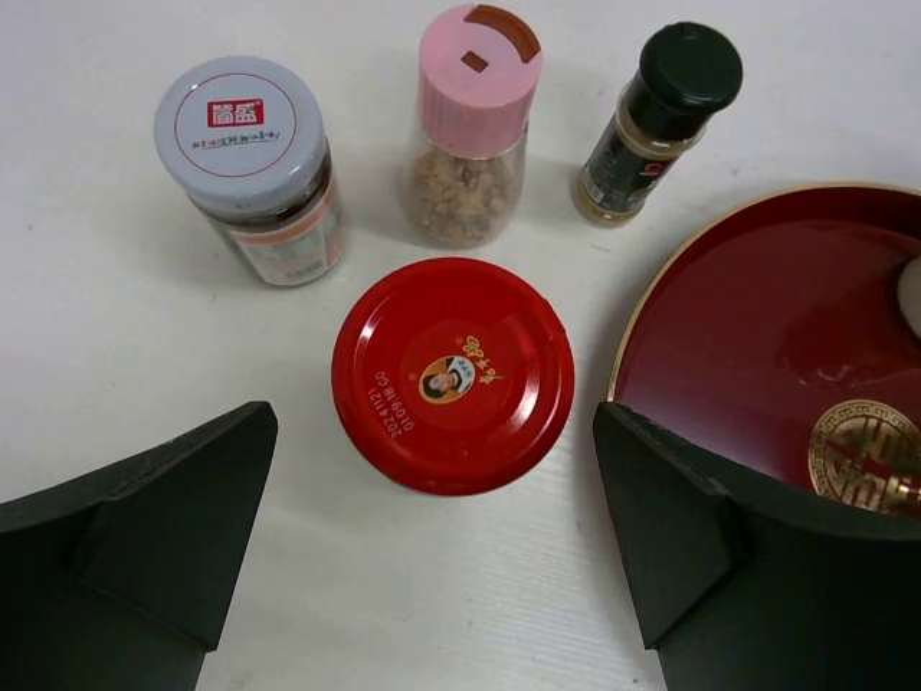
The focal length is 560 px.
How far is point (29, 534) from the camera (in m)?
0.07
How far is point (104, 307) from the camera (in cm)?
28.5
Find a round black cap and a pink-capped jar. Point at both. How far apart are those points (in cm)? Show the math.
Round black cap: pixel (688, 78), depth ≈ 21.5 cm
Pink-capped jar: pixel (481, 58), depth ≈ 20.8 cm
Difference in the image plane ≈ 8.1 cm
Depth difference = 21.5 - 20.8 = 0.7 cm
Total distance = √(difference in the image plane² + depth difference²) = √(8.1² + 0.7²) = 8.1 cm
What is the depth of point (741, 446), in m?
0.29
